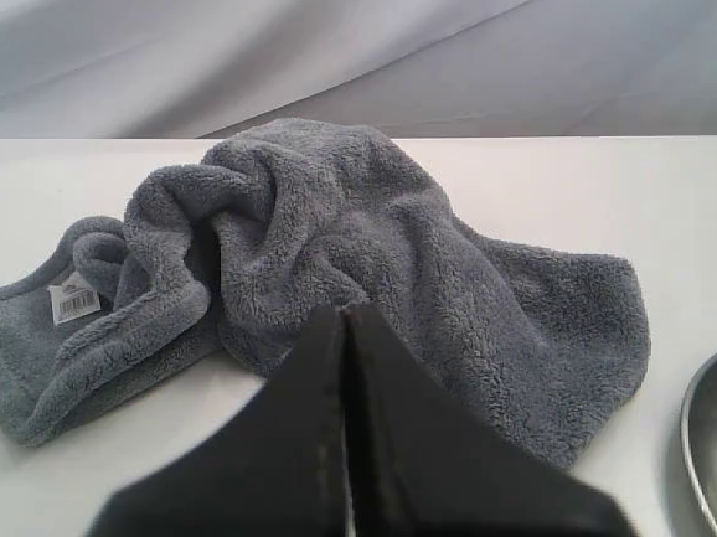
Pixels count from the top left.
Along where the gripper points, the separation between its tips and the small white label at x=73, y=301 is 27.5 cm.
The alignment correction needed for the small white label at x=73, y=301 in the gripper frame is 18.6 cm to the left and 13.6 cm down.
